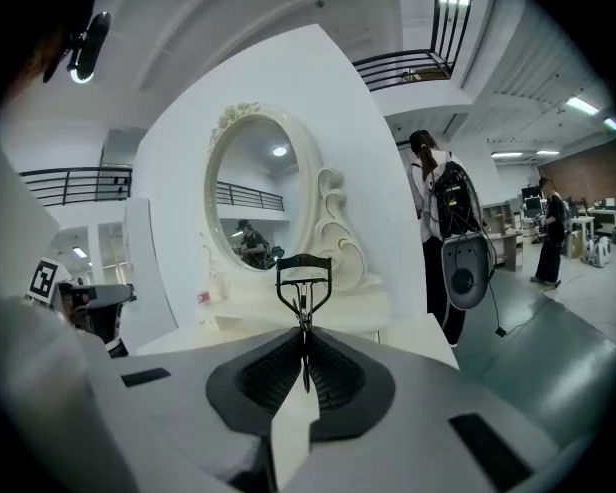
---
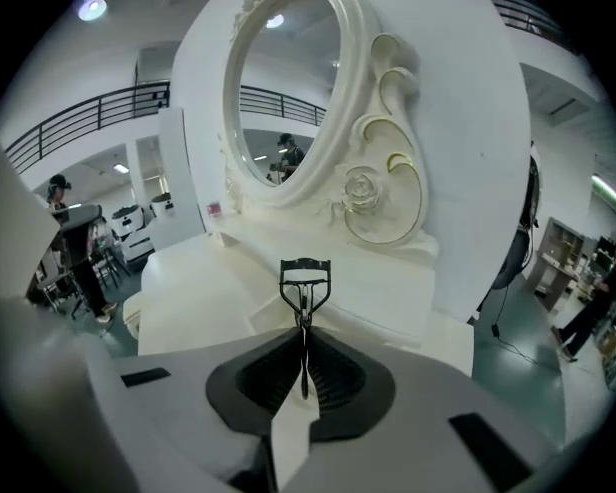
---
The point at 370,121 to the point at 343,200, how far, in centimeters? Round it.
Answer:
12 cm.
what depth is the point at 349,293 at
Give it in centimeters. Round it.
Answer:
16 cm.
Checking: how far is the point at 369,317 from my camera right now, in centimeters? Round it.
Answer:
13 cm.
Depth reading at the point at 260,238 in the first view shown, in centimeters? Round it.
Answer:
52 cm.
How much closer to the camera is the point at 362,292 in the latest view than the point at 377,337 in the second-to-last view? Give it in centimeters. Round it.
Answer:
6 cm.
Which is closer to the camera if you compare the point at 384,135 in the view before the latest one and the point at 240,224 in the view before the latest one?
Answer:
The point at 384,135 in the view before the latest one.
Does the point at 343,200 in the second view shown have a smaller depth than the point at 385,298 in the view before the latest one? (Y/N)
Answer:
Y.
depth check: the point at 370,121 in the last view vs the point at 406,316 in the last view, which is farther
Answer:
The point at 370,121 in the last view.
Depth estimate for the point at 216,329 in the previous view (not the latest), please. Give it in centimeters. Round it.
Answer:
47 cm.
